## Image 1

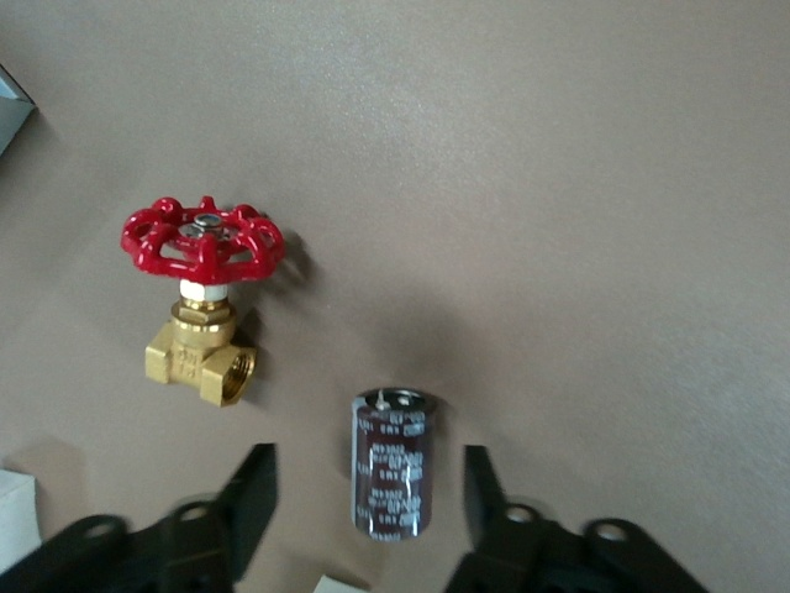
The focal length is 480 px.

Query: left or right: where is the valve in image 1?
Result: left
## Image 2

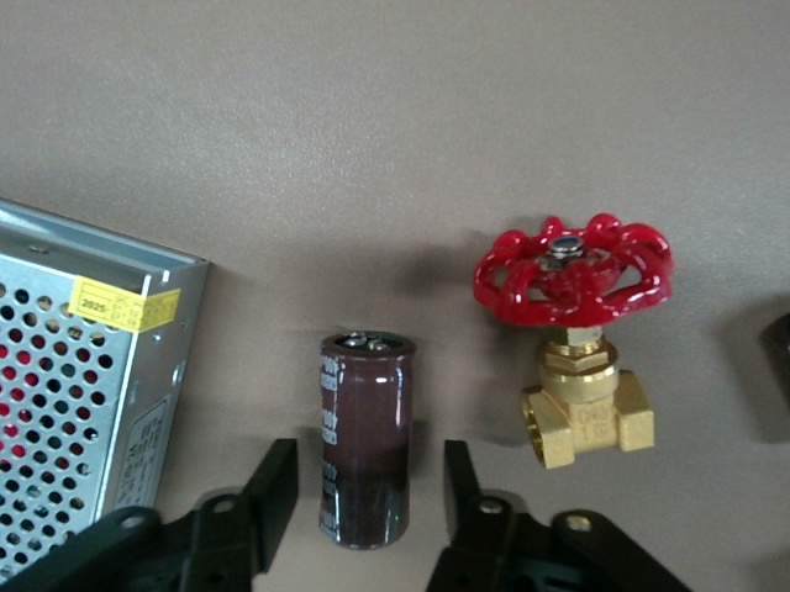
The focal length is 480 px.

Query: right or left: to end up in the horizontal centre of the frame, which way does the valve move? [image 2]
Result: left
